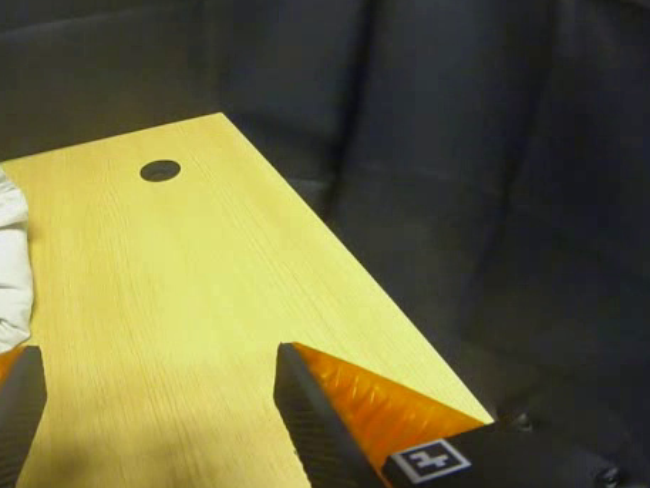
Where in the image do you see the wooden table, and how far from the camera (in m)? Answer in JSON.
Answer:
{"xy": [157, 306], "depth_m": 0.386}

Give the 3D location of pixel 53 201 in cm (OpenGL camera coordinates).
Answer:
(-32.9, 5.2, -48.4)

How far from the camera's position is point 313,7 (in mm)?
579

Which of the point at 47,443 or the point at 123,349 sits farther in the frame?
the point at 123,349

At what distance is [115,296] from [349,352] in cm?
21.8

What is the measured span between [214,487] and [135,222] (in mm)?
331

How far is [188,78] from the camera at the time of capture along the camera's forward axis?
1.944ft

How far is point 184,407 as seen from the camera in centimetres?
31.5

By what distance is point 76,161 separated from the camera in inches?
21.60

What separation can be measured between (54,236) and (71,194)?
0.088 m

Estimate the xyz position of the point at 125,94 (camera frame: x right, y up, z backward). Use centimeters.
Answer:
(-27.1, 23.6, -55.8)

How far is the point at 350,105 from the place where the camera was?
704 millimetres

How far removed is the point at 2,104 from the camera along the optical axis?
0.460 metres

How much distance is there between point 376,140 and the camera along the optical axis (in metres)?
0.695

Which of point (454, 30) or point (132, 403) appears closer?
point (132, 403)

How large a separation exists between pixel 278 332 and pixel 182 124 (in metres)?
0.428

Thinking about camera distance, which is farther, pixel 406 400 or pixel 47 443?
pixel 47 443

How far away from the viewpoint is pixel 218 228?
47.4 cm
